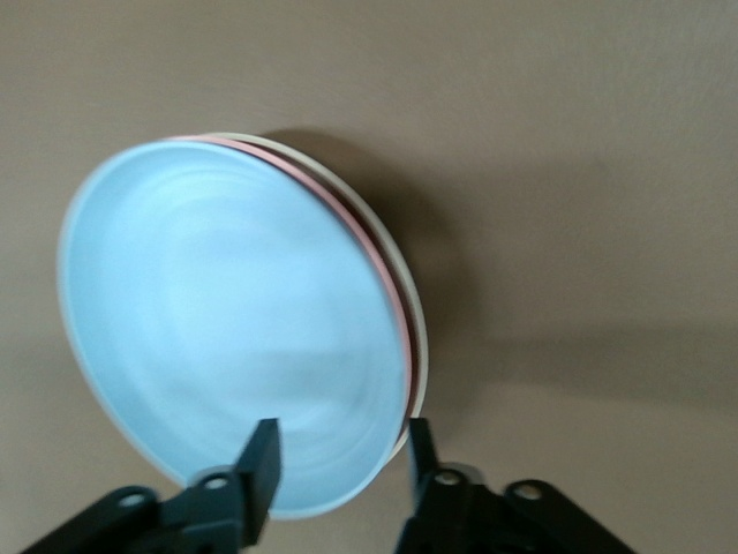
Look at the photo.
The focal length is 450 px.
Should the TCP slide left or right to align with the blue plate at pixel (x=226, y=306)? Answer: left
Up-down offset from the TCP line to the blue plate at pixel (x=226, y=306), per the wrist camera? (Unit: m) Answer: 0.035 up
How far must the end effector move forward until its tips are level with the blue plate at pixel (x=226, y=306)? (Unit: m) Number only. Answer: 0.086
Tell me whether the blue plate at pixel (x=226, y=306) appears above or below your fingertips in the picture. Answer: above
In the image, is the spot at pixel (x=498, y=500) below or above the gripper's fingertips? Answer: below
